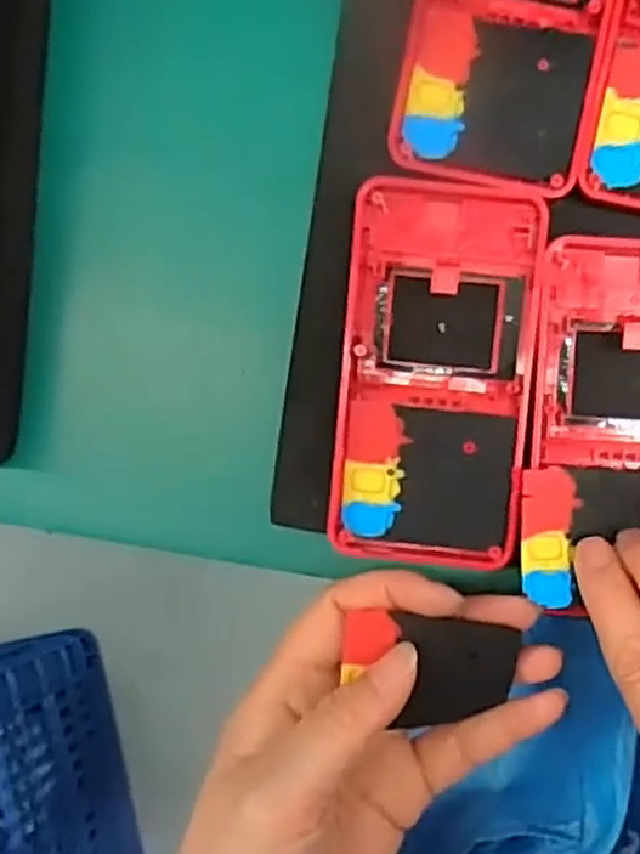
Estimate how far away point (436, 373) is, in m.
0.286
